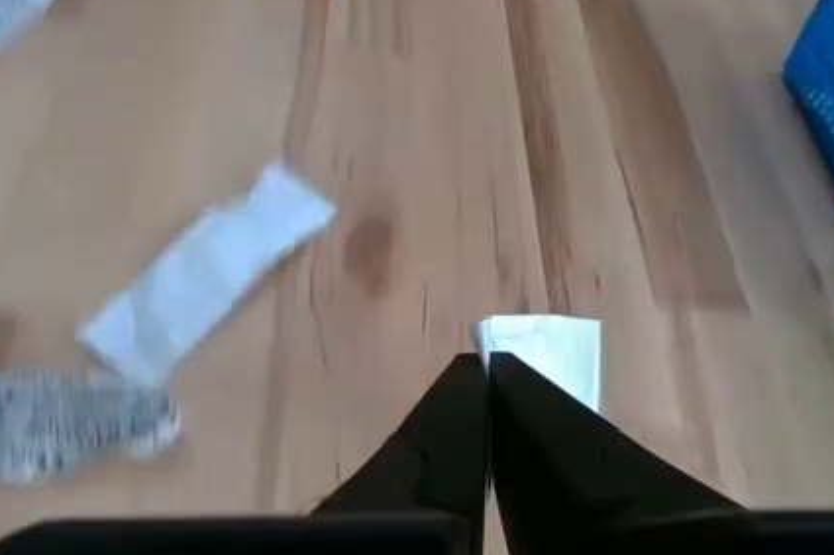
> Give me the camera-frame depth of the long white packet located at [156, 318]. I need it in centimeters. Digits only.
19
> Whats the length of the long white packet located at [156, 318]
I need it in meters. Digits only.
0.09
